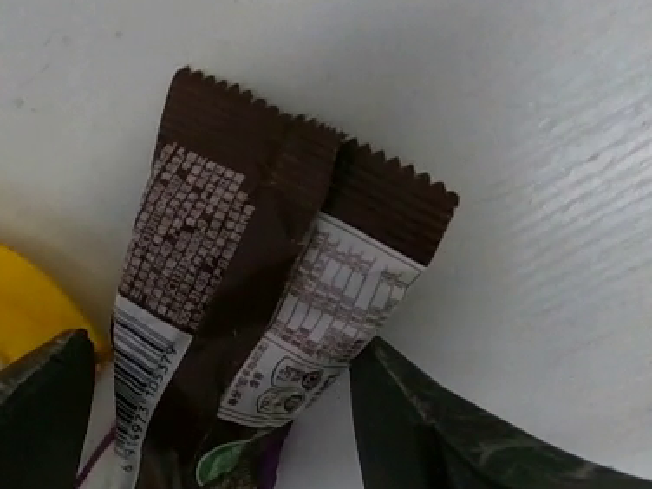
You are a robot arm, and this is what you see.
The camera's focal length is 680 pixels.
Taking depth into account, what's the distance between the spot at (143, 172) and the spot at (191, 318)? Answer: Approximately 3.7 centimetres.
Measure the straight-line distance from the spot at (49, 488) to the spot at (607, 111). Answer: Approximately 11.4 centimetres.
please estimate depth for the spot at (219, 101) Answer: Approximately 12.7 centimetres.
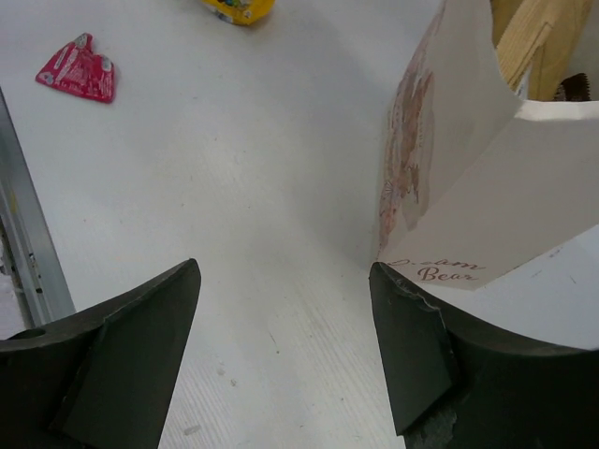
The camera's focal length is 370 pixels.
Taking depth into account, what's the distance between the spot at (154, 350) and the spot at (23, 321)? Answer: Approximately 32.6 centimetres.
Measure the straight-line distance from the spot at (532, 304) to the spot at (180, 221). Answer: Approximately 37.8 centimetres.
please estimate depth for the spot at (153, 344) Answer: Approximately 10.3 centimetres.
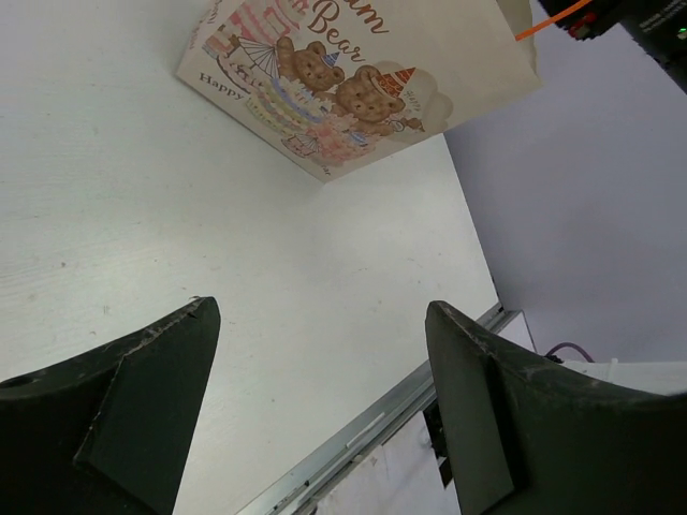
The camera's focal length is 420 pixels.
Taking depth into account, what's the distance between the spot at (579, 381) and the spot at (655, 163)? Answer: Approximately 74.4 centimetres.
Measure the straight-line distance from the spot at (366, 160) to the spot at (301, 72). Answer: Approximately 13.1 centimetres.
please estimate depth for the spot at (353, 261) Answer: Approximately 53.8 centimetres.
